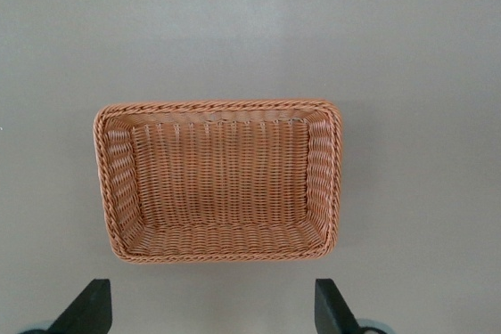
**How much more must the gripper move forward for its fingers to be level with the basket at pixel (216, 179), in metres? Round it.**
0.39 m

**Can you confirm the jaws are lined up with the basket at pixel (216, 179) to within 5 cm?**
yes

